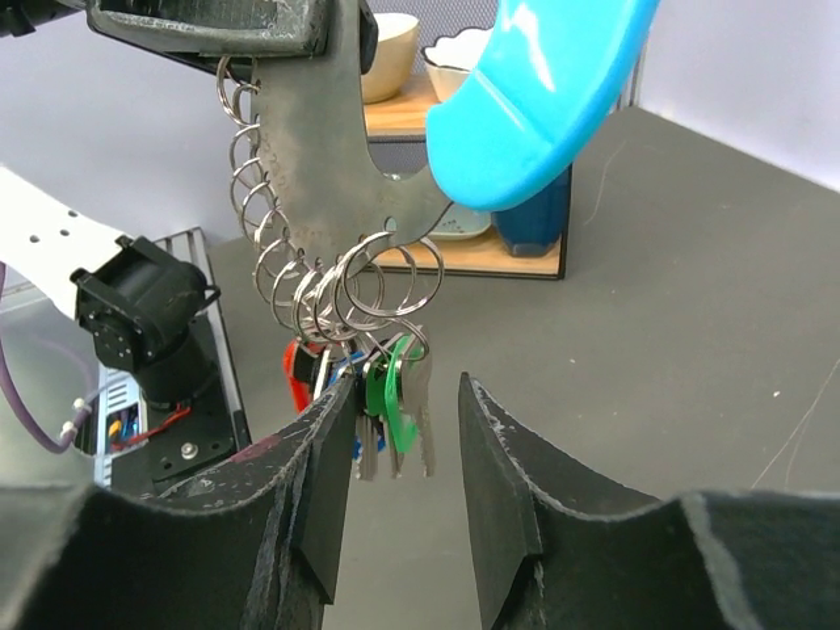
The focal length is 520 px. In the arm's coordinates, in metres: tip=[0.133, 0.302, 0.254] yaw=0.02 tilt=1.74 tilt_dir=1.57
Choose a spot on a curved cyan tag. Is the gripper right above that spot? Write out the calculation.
Curved cyan tag: at (553, 71)
Spot straight below the gripper: (407, 389)
Offset right in the picture ~ 0.034 m
Offset up in the picture ~ -0.021 m (measured in the arm's xy plane; from this camera angle, the point appears above the landing spot)
Picture right, in the arm's axes = (cos(yaw), sin(yaw)) = (cos(0.02), sin(0.02)) = (1.000, 0.020)
Picture up, in the arm's axes = (-sin(yaw), cos(yaw)) = (-0.020, 1.000)
Move = offset right * picture right + offset up * picture up = 0.034 * (1.000, 0.020) + (-0.021) * (-0.020, 1.000) = (0.034, -0.020) m
Goal = tip + move = (0.133, 0.302) + (0.034, -0.020) = (0.167, 0.282) m
Distance to move = sqrt(0.034**2 + (-0.020)**2) = 0.039 m
Lined up (within 0.02 m)? 0.039 >= 0.02, so no
